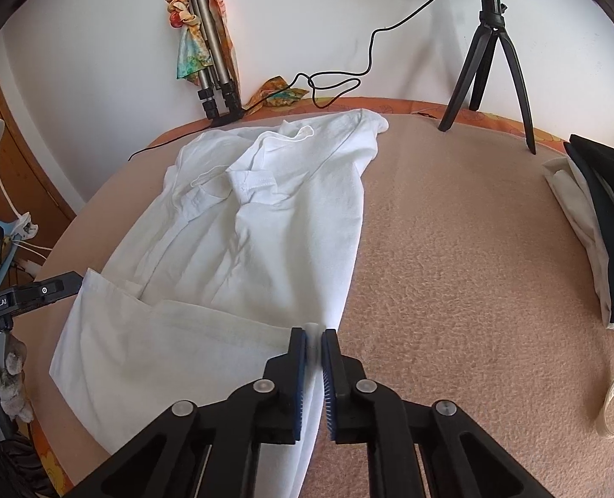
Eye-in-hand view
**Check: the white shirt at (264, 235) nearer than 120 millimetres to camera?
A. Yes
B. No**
B.

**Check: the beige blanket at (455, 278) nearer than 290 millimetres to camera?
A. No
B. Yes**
B.

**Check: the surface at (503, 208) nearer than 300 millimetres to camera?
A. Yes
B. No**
A.

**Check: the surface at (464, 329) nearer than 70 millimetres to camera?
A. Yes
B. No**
B.

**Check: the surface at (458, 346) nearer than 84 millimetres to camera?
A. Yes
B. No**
B.

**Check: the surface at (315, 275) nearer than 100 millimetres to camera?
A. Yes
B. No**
B.

